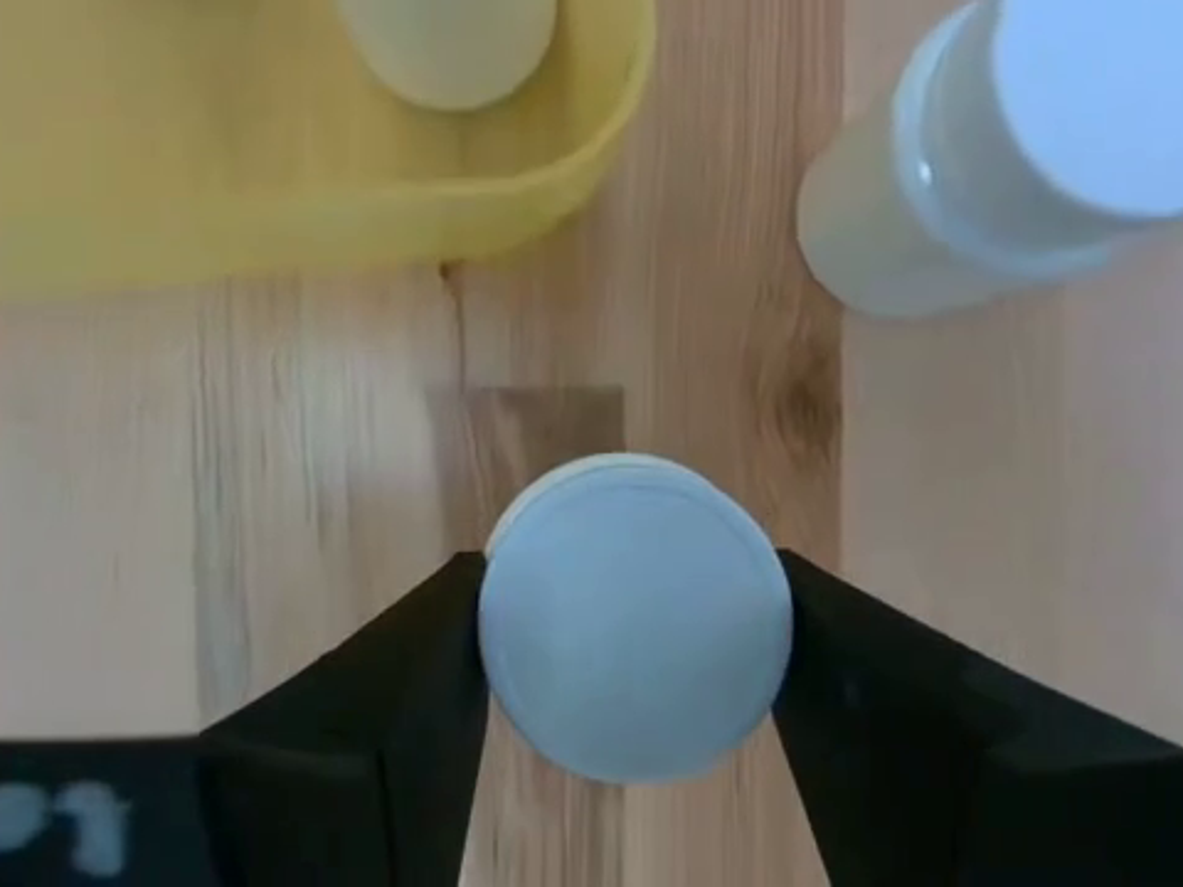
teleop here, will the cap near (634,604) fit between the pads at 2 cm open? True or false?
false

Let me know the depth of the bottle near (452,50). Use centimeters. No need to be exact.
Close to 13 cm.

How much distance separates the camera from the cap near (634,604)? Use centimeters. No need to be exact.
9 cm from the camera.

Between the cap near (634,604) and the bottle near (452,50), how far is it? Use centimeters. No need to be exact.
Looks like 10 cm.

